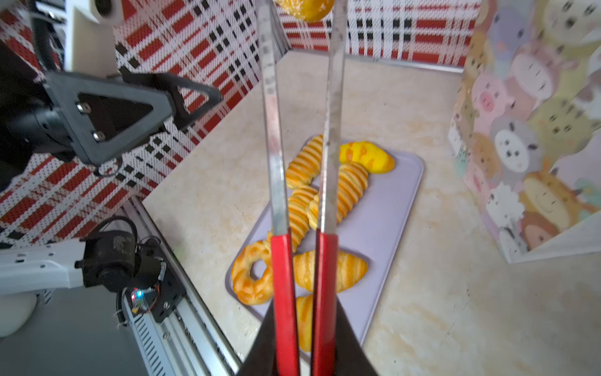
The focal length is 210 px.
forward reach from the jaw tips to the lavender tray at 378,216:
257 millimeters
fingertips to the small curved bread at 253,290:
310 millimeters
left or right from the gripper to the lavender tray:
right
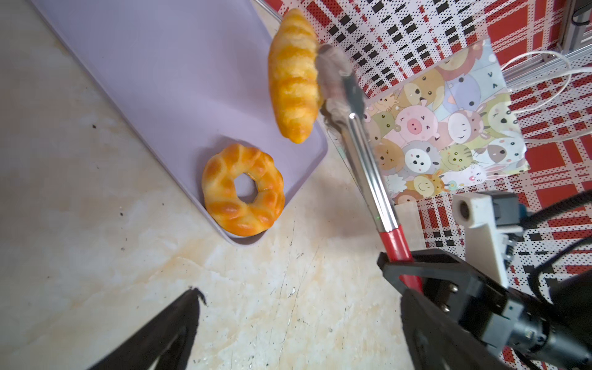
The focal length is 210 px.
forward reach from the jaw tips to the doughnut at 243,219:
125 millimeters
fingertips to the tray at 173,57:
282 millimeters
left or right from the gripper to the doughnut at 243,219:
left
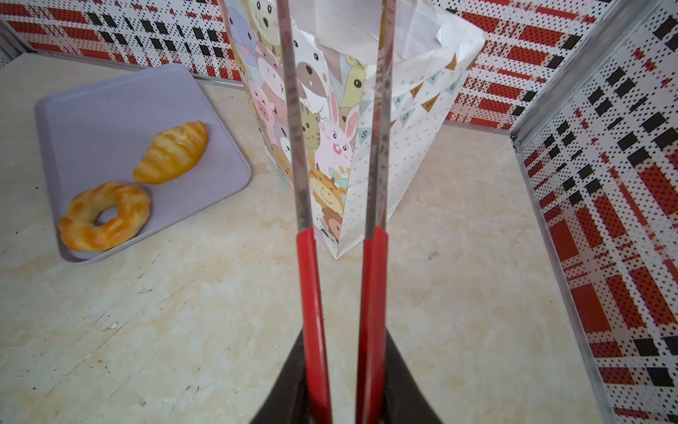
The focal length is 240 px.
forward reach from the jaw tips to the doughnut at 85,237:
204 millimeters
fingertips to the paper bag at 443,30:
230 millimeters
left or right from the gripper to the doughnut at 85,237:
left
